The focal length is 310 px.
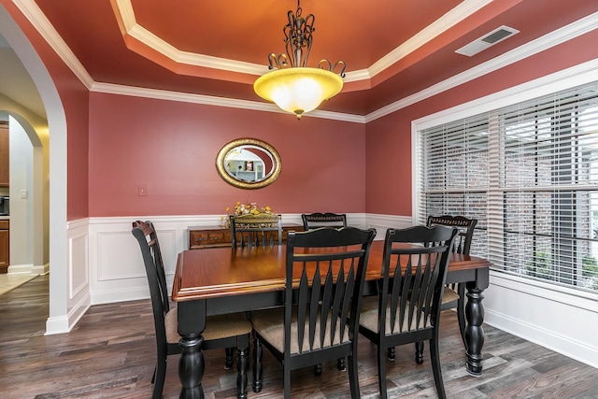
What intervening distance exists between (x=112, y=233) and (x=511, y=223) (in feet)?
13.5

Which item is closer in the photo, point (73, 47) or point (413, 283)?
point (413, 283)

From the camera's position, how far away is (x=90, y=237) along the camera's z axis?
3.38 metres

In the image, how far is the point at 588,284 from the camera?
227 centimetres

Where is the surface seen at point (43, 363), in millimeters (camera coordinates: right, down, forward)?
(-1791, 1152, 2141)

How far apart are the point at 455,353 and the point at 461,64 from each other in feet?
8.33

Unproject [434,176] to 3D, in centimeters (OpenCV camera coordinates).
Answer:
(160, -28, 362)

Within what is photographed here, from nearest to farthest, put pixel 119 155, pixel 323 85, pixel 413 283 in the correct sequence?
pixel 413 283 < pixel 323 85 < pixel 119 155

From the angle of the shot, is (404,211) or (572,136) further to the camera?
(404,211)

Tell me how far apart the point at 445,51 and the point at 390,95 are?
111 centimetres

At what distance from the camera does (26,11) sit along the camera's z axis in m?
2.03

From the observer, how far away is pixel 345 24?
2.58 meters

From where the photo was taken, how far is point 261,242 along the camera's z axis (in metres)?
3.50

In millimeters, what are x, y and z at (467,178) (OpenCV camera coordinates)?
(1756, -224, 3182)

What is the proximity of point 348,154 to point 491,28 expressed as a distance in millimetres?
2485

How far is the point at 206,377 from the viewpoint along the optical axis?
1982 mm

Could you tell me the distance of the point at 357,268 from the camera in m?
1.66

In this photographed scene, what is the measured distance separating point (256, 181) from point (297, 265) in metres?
2.45

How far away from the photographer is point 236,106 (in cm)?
399

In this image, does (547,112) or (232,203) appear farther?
(232,203)

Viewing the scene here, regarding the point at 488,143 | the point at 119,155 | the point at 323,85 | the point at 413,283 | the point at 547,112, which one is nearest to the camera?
the point at 413,283

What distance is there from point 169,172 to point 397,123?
9.74ft

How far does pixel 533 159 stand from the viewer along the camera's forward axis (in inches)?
103
